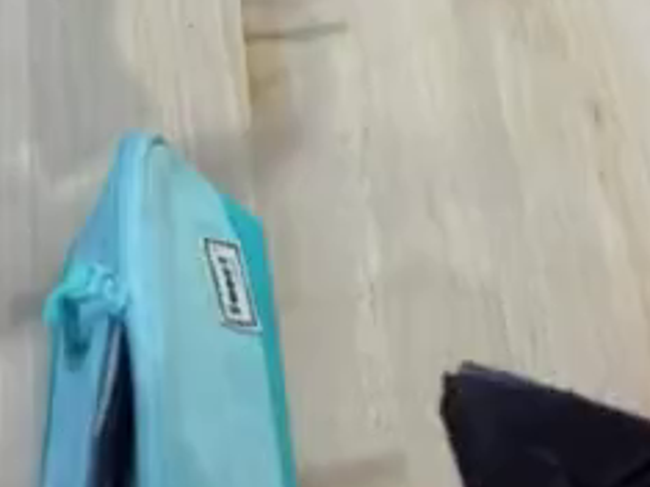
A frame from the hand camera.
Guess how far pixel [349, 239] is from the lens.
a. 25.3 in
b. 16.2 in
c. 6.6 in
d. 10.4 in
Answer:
b. 16.2 in
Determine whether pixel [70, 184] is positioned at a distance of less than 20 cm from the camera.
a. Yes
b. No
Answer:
b. No
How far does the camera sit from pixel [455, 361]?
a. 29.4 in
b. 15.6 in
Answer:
b. 15.6 in
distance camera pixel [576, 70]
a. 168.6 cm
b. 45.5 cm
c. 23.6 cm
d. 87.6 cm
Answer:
b. 45.5 cm
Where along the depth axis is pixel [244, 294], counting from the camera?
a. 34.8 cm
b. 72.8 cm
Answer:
a. 34.8 cm
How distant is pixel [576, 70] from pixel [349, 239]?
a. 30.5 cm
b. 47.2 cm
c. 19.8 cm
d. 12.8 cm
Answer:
d. 12.8 cm
